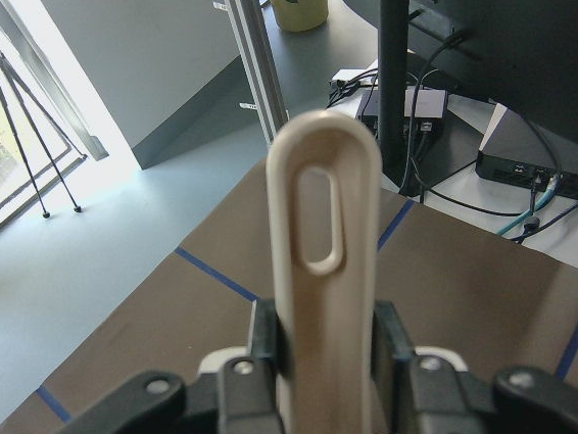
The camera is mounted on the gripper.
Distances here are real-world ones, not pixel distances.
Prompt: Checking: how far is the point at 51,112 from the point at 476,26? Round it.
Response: Roughly 1.9 metres

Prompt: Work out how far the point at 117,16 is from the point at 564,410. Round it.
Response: Roughly 2.0 metres

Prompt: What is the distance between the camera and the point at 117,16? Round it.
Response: Roughly 1.7 metres

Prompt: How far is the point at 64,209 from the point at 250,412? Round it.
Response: Roughly 2.2 metres

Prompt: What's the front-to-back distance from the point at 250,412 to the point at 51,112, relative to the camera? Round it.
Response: Roughly 1.9 metres

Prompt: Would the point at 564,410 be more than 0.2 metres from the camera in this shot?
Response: Nope

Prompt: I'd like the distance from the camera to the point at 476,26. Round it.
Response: Roughly 0.6 metres

